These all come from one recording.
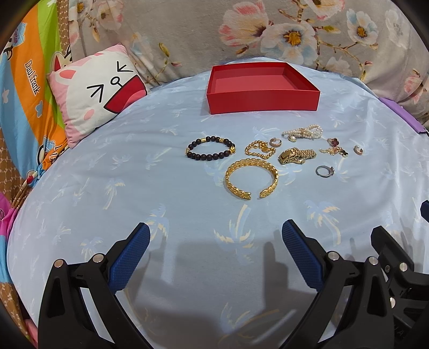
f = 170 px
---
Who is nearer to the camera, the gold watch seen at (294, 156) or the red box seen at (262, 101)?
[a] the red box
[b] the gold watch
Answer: b
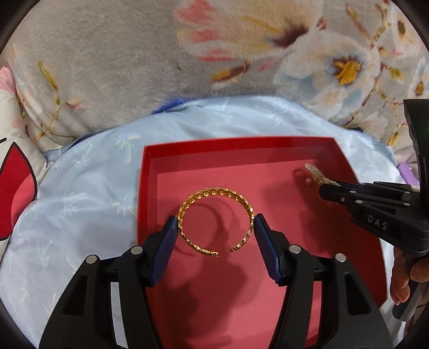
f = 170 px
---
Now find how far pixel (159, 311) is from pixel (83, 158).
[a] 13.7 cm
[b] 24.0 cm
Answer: b
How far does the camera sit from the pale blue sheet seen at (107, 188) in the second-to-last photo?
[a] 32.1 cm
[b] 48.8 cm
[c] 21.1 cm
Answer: c
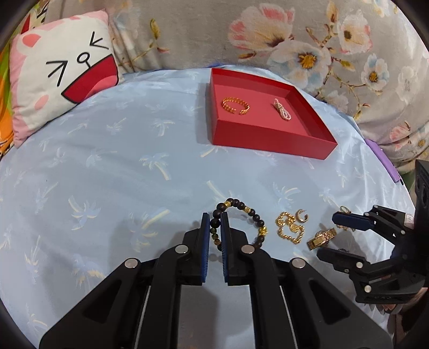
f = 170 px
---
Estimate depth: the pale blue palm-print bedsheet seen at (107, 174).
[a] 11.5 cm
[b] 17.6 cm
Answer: b
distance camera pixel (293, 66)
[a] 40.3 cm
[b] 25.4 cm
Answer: a
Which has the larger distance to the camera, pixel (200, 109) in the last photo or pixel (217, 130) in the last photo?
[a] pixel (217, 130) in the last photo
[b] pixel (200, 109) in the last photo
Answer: b
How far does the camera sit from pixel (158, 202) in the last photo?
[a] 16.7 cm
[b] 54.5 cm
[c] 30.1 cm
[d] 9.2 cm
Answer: a
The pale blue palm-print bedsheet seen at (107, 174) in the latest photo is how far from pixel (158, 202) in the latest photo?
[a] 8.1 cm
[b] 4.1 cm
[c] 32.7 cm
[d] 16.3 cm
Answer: a
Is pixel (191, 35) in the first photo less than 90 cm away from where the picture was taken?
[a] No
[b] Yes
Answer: b
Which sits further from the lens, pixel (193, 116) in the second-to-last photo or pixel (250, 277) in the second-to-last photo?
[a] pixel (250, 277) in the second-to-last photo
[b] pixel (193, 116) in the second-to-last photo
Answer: b
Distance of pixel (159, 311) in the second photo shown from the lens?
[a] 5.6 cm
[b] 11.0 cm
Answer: b
